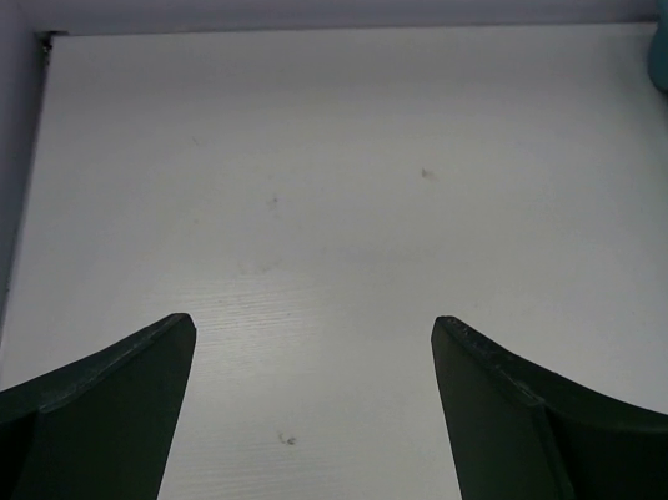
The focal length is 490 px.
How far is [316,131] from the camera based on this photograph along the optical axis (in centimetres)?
63.3

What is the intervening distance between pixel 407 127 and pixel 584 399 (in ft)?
1.951

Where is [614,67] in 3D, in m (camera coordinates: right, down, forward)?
(0.408, -0.265, 0.715)

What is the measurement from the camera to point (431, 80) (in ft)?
2.242

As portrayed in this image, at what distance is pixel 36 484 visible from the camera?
7.0 centimetres

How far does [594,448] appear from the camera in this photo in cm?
6.0

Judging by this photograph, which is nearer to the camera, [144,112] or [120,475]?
[120,475]

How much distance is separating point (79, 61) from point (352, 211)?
0.428 m

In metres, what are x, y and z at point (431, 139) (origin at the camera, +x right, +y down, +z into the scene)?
(0.126, -0.143, 0.639)

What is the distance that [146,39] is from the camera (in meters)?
0.685

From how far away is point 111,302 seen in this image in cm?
51.9

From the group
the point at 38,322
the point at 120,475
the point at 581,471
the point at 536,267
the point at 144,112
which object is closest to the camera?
the point at 581,471

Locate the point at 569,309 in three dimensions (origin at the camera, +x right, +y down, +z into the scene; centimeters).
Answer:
(26.6, 6.8, 54.7)

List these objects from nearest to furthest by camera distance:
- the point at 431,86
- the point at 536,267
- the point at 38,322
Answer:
the point at 38,322, the point at 536,267, the point at 431,86

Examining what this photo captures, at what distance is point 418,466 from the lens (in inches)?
18.33

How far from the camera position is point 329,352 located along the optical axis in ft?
1.671

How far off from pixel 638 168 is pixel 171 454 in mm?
656

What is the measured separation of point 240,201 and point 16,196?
0.265 m

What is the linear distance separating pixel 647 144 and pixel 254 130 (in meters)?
0.524

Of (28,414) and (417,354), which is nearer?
(28,414)

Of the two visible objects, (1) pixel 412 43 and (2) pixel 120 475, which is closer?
(2) pixel 120 475

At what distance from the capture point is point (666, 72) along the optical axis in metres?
0.668

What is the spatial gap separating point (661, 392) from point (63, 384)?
1.956 feet
